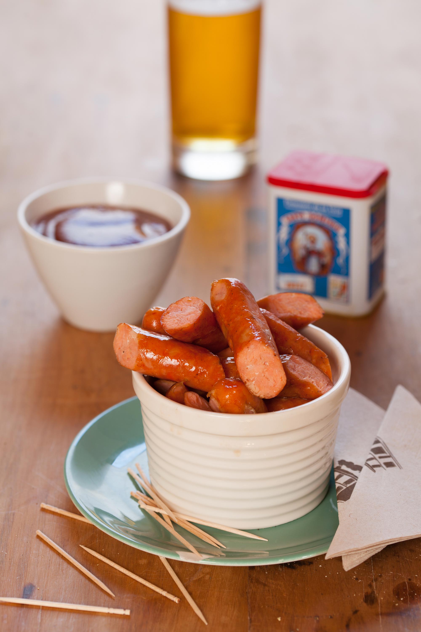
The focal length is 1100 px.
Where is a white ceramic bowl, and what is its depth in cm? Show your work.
Location: (244, 452)
Edges: (149, 473), (335, 433)
Size in the image = √((335 - 149)² + (473 - 433)²) = 190 px
Physical size ≈ 8.6 cm
Depth = focal length · physical size / size in the image = 1100 · 8.6 / 190 = 49.8 cm
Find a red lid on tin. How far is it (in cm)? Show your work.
Location: (329, 174)
Edges: (271, 170), (386, 177)
Size in the image = √((386 - 271)² + (177 - 170)²) = 115 px
Physical size ≈ 7.5 cm
Depth = focal length · physical size / size in the image = 1100 · 7.5 / 115 = 71.7 cm
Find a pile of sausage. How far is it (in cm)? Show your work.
Location: (229, 351)
Edges: (113, 343), (327, 358)
Size in the image = √((327 - 113)² + (358 - 343)²) = 215 px
Physical size ≈ 9.9 cm
Depth = focal length · physical size / size in the image = 1100 · 9.9 / 215 = 50.7 cm
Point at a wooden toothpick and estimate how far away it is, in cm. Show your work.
Location: (209, 524)
Edges: (139, 504), (266, 540)
Size in the image = √((266 - 139)² + (540 - 504)²) = 132 px
Physical size ≈ 6.1 cm
Depth = focal length · physical size / size in the image = 1100 · 6.1 / 132 = 50.8 cm
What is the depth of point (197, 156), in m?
0.973
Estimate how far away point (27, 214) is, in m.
0.716
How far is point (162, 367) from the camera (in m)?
0.505
